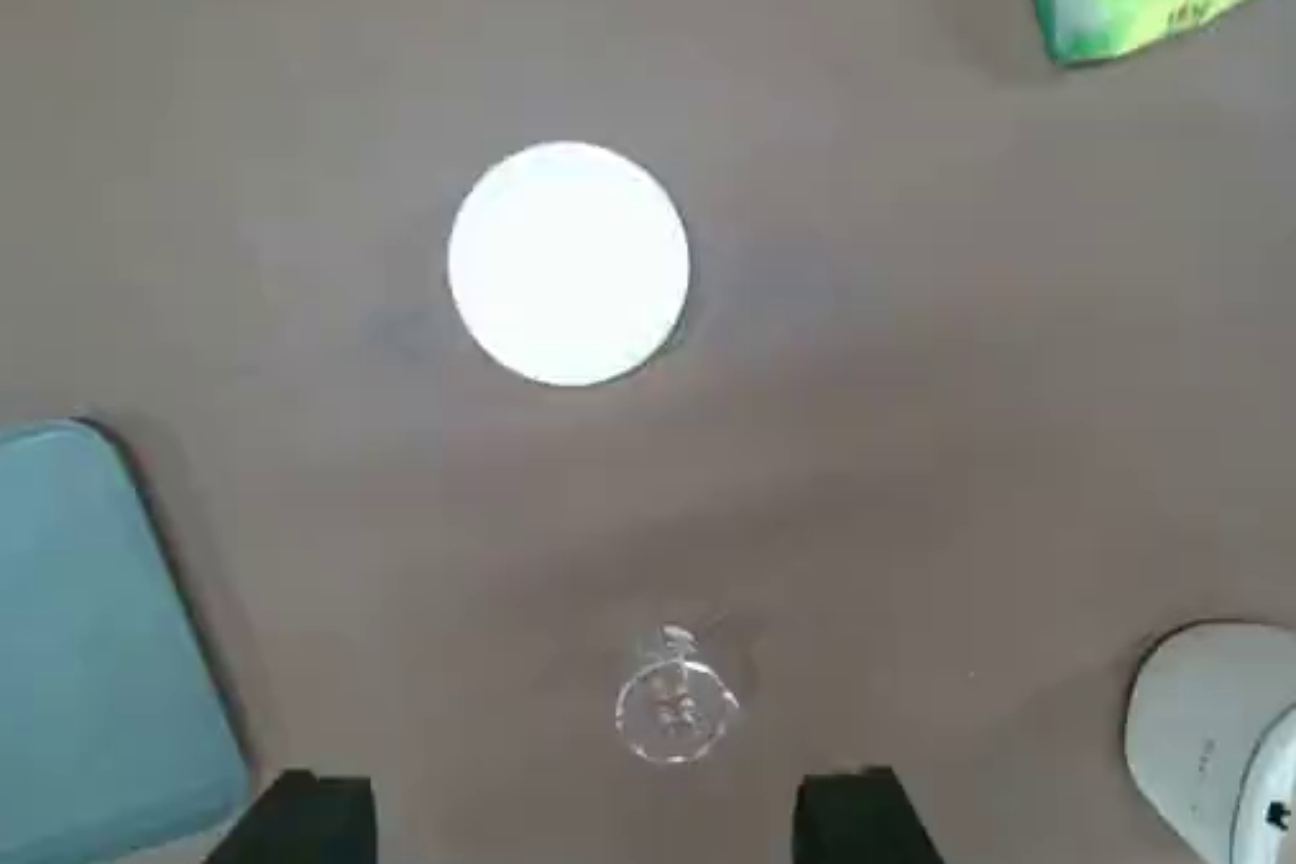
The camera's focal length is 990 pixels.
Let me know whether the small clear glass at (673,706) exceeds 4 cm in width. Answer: yes
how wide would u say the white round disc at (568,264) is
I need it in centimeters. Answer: 12.1 cm
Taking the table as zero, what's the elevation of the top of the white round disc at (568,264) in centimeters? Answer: 4.3 cm
